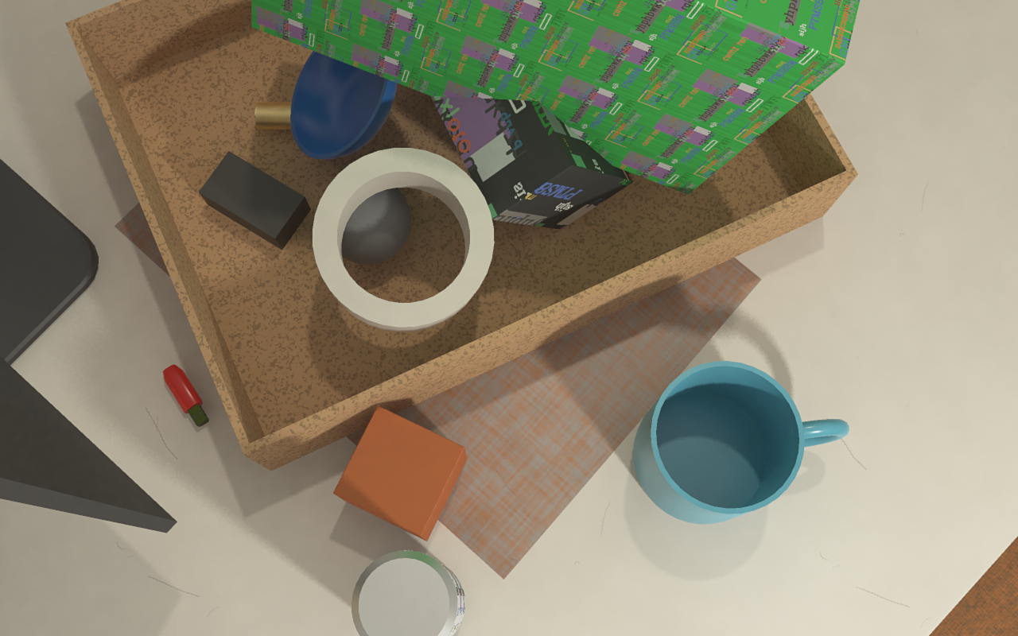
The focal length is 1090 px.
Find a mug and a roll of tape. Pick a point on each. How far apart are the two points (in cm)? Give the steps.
Mug: at (724, 443), depth ≈ 69.2 cm
Roll of tape: at (392, 176), depth ≈ 63.7 cm
Difference in the image plane ≈ 26.1 cm
Depth difference = 69.2 - 63.7 = 5.5 cm
Distance = sqrt(difference in the image plane^2 + depth difference^2) = sqrt(26.1^2 + 5.5^2) = 26.7 cm
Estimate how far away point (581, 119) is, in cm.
63.8
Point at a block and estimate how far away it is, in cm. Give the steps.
Location: (255, 200)
Edges: (212, 174), (298, 226)
Span in the image = sqrt((298 - 212)^2 + (226 - 174)^2) = 100 px
Real span ≈ 6.5 cm
Distance = focal length * real span / span in the image = 1090 * 6.5 / 100 = 70.8 cm
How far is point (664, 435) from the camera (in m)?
0.693
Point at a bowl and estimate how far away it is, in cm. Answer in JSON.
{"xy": [337, 107], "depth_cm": 72.6}
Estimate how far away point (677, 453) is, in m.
0.690
